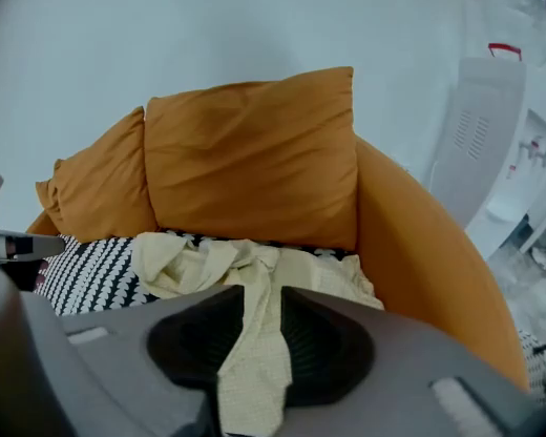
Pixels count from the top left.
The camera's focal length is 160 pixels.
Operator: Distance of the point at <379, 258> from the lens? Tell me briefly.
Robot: The range from the camera to the point at <379, 258> is 20.5 centimeters.
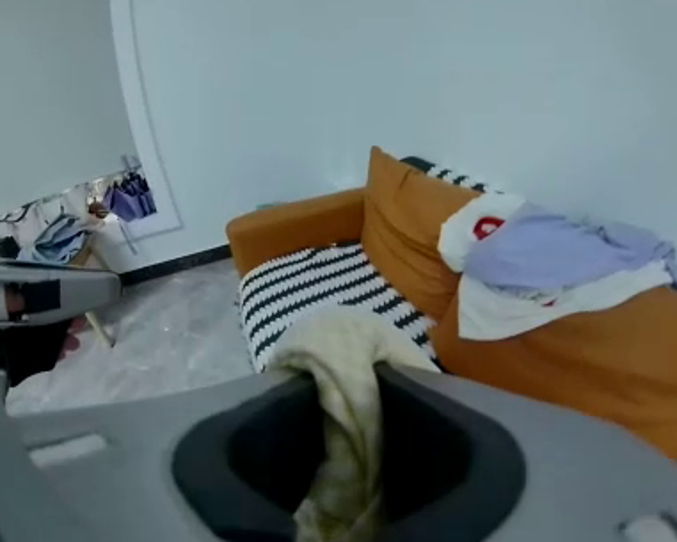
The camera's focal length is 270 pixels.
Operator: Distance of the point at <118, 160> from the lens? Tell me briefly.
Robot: The range from the camera to the point at <118, 160> is 117.8 centimeters.
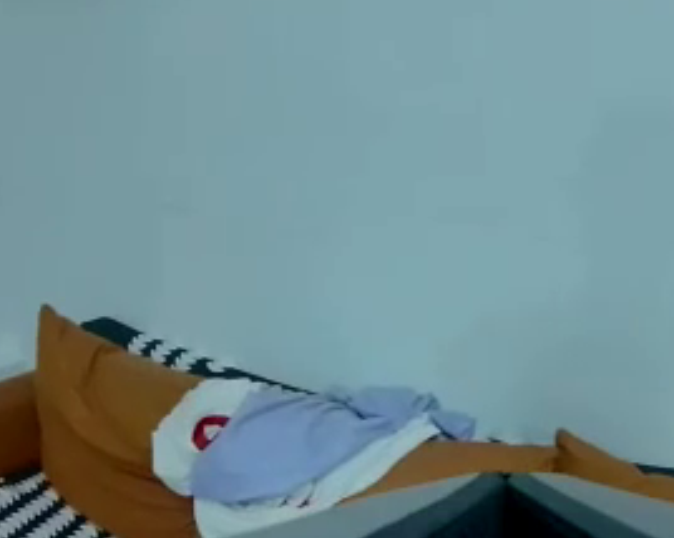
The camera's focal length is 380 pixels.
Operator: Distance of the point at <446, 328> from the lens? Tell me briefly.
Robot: The range from the camera to the point at <446, 328> is 63.7 centimeters.
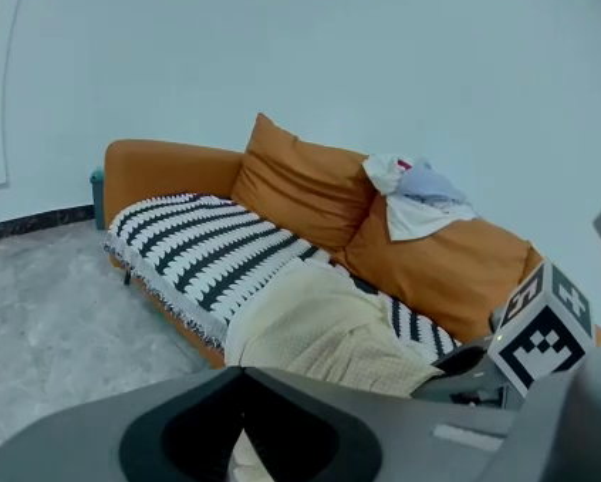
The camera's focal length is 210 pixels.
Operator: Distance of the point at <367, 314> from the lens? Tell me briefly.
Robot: The range from the camera to the point at <367, 314> is 36.5 centimeters.
